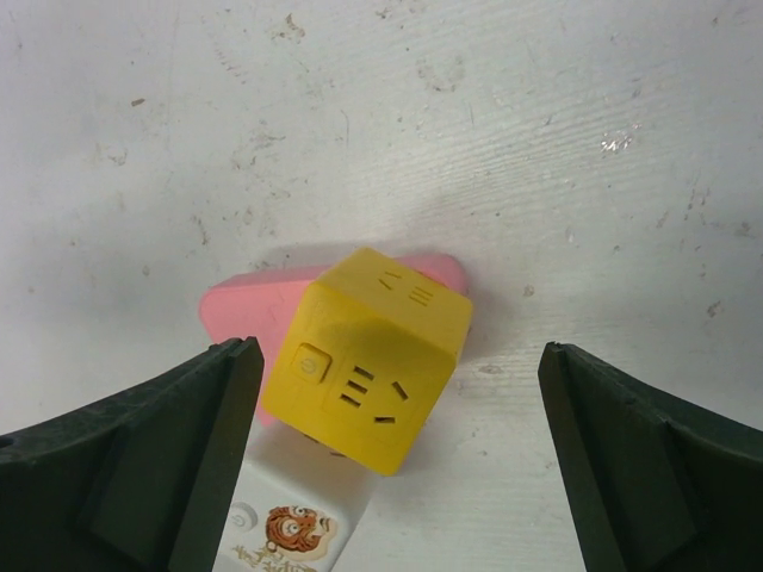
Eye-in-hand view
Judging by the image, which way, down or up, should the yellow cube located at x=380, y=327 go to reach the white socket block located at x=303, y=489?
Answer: down
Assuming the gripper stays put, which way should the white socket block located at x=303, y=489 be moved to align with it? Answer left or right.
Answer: right
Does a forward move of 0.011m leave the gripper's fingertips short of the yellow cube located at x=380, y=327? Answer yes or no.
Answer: Yes
